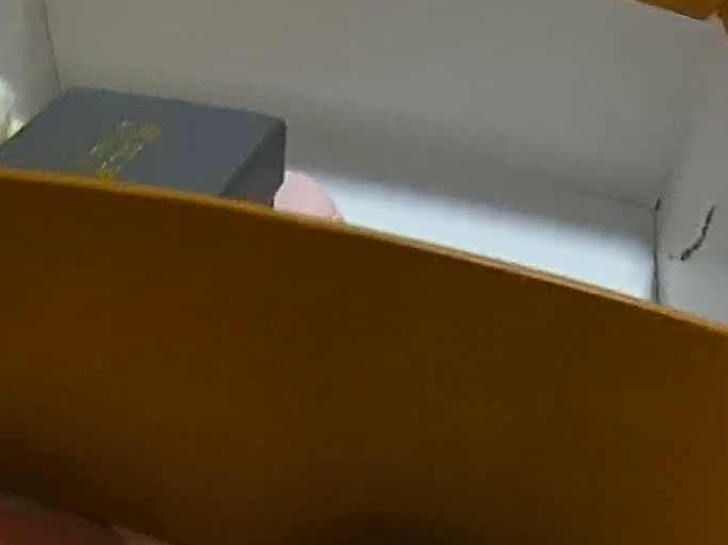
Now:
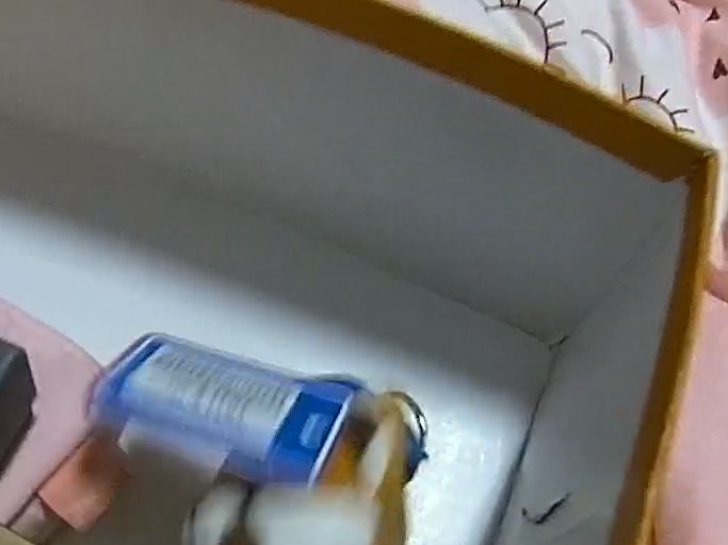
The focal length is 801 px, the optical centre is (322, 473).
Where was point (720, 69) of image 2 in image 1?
hidden
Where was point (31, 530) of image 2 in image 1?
hidden
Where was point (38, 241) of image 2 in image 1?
hidden
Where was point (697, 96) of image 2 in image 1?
hidden
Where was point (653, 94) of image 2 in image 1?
hidden
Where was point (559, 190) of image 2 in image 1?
[628, 47]
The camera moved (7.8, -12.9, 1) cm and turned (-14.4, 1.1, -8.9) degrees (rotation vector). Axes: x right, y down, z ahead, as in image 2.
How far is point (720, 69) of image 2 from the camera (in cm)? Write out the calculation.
Match in image 1: hidden, so can't triangulate
Depth ≈ 35.6 cm
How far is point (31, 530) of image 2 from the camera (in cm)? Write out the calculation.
Match in image 1: hidden, so can't triangulate
Depth ≈ 20.4 cm
